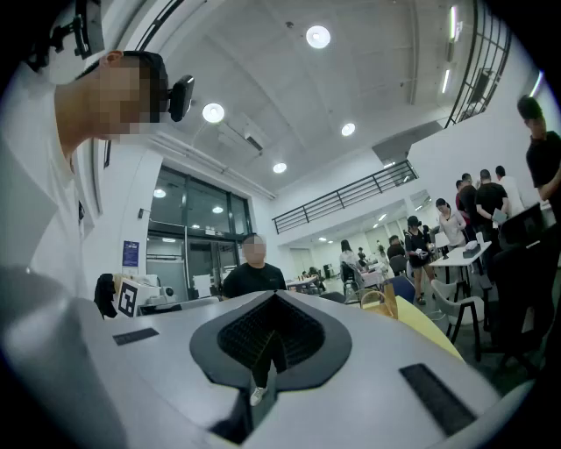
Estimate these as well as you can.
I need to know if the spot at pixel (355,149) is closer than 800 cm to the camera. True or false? True.
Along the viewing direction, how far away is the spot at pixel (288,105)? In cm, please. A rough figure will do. 327 cm.
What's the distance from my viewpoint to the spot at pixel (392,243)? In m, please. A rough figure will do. 2.82 m.
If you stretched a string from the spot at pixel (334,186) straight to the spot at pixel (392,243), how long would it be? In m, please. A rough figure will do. 2.87 m.
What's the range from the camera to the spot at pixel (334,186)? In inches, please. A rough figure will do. 187 in.
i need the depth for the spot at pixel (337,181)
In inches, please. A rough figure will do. 186 in.
